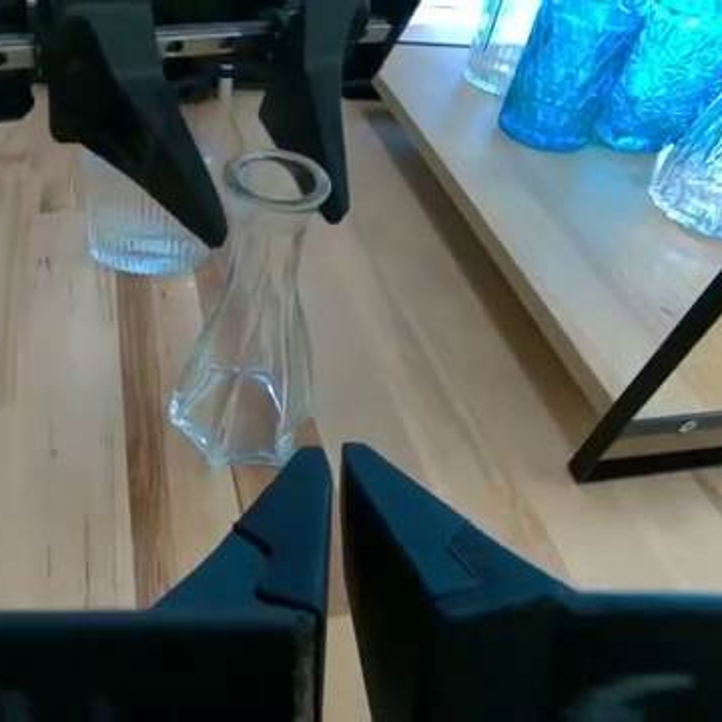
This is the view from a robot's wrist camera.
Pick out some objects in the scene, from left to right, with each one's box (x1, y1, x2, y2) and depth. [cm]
- clear ribbed glass: [465, 0, 539, 94], 48.4 cm
- blue glass jar: [499, 0, 644, 150], 40.2 cm

